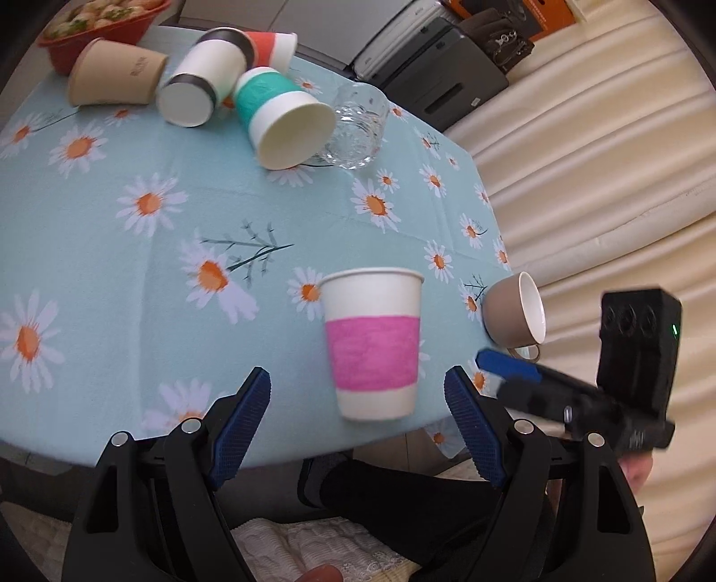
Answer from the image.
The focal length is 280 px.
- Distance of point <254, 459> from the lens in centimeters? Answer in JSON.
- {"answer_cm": 14.6}
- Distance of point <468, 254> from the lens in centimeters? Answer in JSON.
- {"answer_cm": 37.7}
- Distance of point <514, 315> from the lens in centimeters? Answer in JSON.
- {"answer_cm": 29.6}
